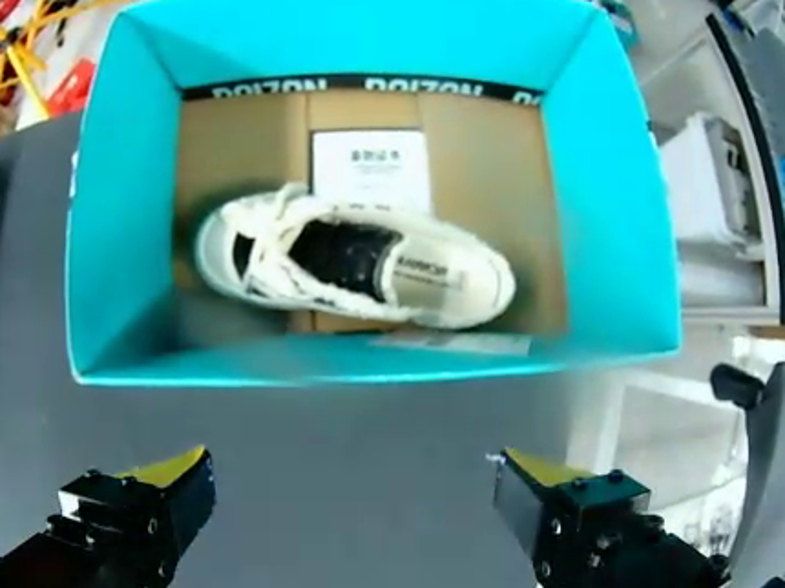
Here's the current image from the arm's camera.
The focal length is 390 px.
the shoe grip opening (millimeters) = 80
